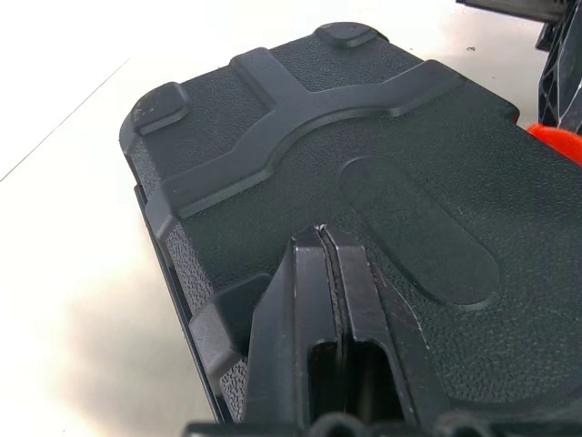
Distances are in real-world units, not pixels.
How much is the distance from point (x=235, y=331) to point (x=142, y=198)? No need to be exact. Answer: 8 cm
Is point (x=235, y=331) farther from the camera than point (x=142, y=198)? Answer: no
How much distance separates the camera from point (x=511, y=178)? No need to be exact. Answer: 11 cm
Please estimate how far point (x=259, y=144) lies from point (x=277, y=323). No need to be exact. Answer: 8 cm
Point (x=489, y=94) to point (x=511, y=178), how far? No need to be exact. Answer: 4 cm
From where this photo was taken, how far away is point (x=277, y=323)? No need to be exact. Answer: 6 cm
